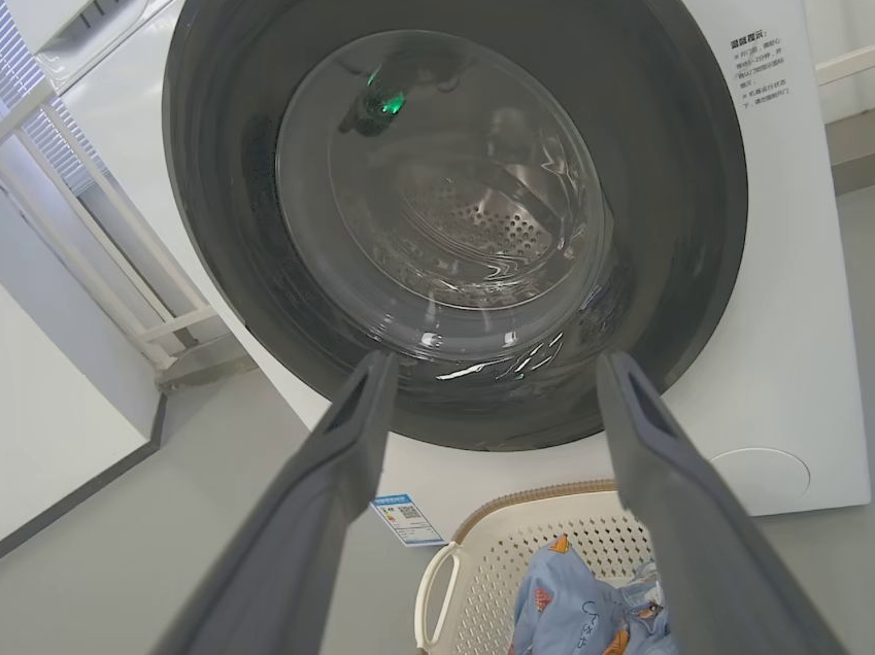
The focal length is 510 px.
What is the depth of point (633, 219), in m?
0.350
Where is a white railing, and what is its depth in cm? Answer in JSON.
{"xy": [144, 334], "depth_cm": 160.8}
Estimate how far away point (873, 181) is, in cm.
101.4
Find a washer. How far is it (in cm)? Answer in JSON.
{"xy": [451, 126], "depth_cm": 40.0}
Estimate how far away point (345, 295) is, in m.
0.488
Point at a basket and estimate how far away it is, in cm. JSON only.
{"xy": [519, 522], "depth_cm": 54.6}
